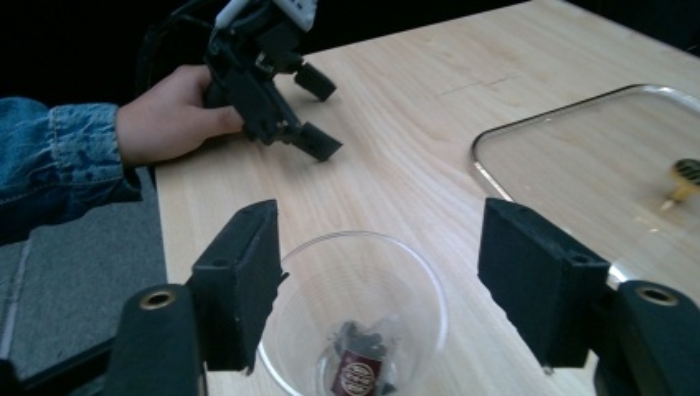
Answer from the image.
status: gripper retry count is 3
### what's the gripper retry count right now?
the gripper retry count is 3.

### The point at (261, 160) is how far from the spot near (355, 372) (centimetres)? Answer in JSON.
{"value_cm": 21.5}

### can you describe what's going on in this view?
a gripper's two dark jaws are open over a clear round cup with some small dark things in it, on a light wooden table. on the left, someone in a denim sleeve is holding another black gripper. there's also a clear tray on the right with a small yellowish and black object.

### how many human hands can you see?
just one

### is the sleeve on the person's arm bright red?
no, it's blue denim

